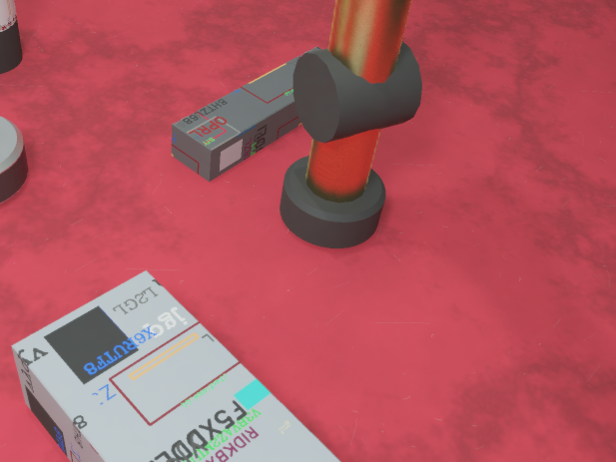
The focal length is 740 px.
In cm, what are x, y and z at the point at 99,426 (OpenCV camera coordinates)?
(-10.2, 9.6, 35.6)

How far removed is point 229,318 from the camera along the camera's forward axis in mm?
487

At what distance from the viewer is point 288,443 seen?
0.365 m

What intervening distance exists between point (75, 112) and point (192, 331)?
298 millimetres

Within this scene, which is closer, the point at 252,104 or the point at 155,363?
the point at 155,363

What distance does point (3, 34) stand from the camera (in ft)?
2.044

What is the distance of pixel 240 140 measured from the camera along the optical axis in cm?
58.2

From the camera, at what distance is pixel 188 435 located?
0.360m

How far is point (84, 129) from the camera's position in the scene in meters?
0.605

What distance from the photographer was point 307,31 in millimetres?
765

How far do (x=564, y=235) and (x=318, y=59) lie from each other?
261 mm

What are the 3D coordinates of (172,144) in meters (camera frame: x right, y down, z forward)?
(-0.109, -0.070, 0.586)

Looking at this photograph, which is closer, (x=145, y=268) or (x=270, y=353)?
(x=270, y=353)

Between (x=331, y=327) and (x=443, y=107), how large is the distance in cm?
29.4

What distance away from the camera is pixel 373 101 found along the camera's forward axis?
0.465 meters

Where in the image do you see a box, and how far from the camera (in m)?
[238, 124], 0.583 m

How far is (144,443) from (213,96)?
1.252 feet
